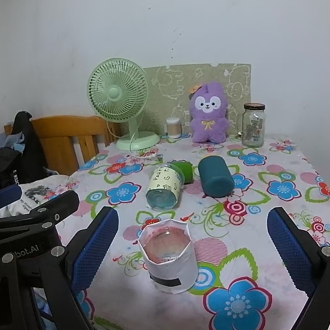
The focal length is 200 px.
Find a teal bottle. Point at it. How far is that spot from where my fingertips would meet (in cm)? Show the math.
Where the fingertips would meet: pixel (194, 209), depth ≈ 12.9 cm
Teal bottle: pixel (215, 175), depth ≈ 39.9 cm
Forward = object depth - fingertip depth = 39.9 - 12.9 = 27.0 cm
Right of the fingertips ≈ 4.5 cm
Down from the fingertips ≈ 0.6 cm
Straight-line distance = √(forward² + right² + down²) = √(27.0² + 4.5² + 0.6²) = 27.4 cm
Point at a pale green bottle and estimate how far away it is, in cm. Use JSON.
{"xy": [165, 185], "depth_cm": 36.1}
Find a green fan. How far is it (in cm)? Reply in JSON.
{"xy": [119, 102], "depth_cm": 59.5}
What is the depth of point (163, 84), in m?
0.767
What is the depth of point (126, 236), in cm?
31.6
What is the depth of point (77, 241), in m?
0.074
